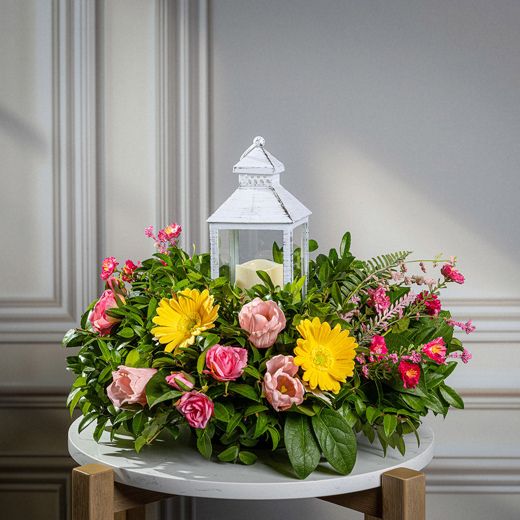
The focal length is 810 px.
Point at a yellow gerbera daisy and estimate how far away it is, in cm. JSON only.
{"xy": [324, 354], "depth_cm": 109.5}
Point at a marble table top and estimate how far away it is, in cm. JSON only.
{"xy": [237, 477], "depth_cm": 108.3}
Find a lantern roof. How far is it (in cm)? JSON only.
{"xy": [259, 193], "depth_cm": 121.7}
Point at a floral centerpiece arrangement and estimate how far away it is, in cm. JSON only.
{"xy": [265, 354], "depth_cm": 112.7}
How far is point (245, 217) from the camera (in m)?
1.19
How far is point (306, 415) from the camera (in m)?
1.11
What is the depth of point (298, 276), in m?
1.24
